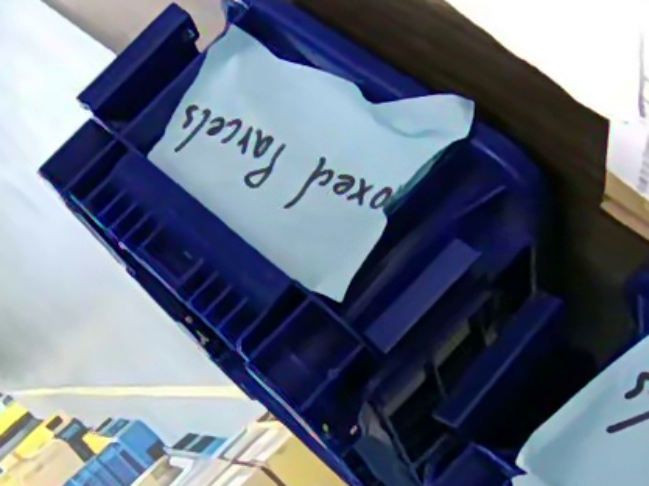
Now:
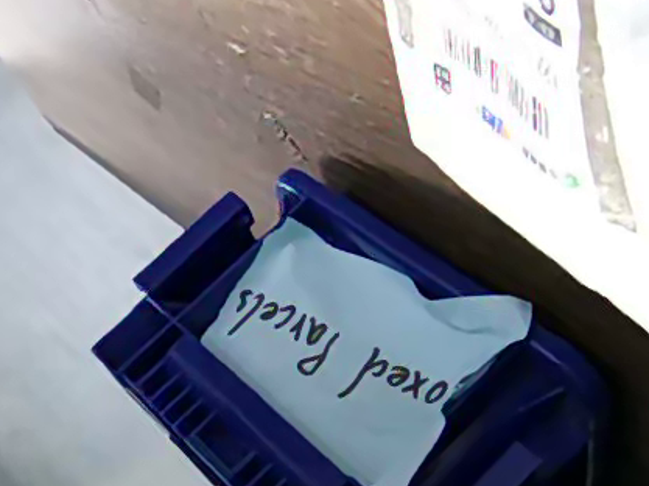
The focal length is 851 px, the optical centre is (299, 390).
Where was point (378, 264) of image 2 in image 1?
[323, 71]
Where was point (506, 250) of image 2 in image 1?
[447, 46]
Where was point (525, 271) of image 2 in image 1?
[466, 69]
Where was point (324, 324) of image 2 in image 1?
[270, 136]
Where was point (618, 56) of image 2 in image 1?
out of view
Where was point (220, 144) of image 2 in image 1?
out of view
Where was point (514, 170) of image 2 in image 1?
out of view
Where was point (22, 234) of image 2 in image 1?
out of view
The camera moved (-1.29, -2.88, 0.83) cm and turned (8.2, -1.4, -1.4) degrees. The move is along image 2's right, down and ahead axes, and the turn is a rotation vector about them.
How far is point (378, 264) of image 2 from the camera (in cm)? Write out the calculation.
Match in image 1: (323, 71)
Lens distortion: small
Corrected for the turn = (323, 71) rotated by (-8.2, 1.4, 1.4) degrees = (348, 204)
Disparity in y = 204 - 264 = -60 px
Pixels from centre = 204 - 390 = -186 px
Depth = (focal length * move down - pixels from centre * move ahead) / disparity = (851 * (-2.88) - (-186) * 0.83) / (-60) = (-2450.88 - (-154.38)) / (-60) = -2296.5 / (-60) = 38.3 cm
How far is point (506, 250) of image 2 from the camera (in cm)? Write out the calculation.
Match in image 1: (447, 46)
Lens distortion: small
Corrected for the turn = (447, 46) rotated by (-8.2, 1.4, 1.4) degrees = (468, 183)
Disparity in y = 183 - 250 = -67 px
Pixels from centre = 183 - 390 = -207 px
Depth = (focal length * move down - pixels from centre * move ahead) / disparity = (851 * (-2.88) - (-207) * 0.83) / (-67) = (-2450.88 - (-171.81)) / (-67) = -2279.07 / (-67) = 34.0 cm
